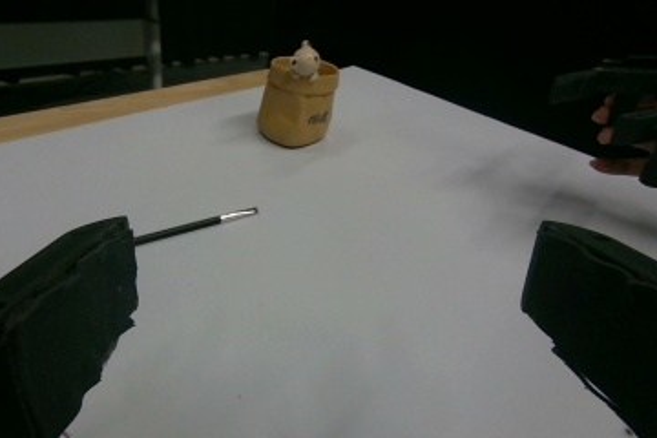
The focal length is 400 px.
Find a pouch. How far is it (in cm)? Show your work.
Position in the image: (298, 104)
Edges: (262, 96), (332, 109)
Apparent size = sqrt((332 - 262)^2 + (109 - 96)^2) = 71 px
Physical size ≈ 7.7 cm
Depth = focal length * physical size / apparent size = 400 * 7.7 / 71 = 43.4 cm
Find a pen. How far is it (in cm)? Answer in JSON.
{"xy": [194, 225], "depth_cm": 30.0}
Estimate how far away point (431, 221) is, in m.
0.36
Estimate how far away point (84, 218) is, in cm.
29.3
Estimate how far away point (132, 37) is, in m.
1.72
